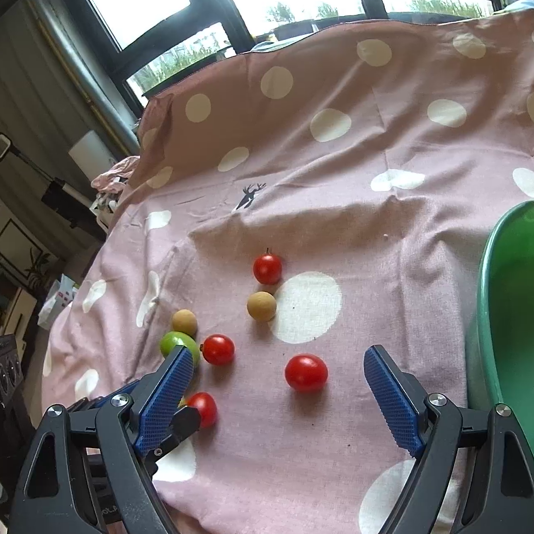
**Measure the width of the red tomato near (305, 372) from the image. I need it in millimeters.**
approximately 30 mm

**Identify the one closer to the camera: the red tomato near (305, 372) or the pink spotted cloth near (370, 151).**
the red tomato

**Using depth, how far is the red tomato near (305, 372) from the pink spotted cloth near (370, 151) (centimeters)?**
approximately 29.2 cm

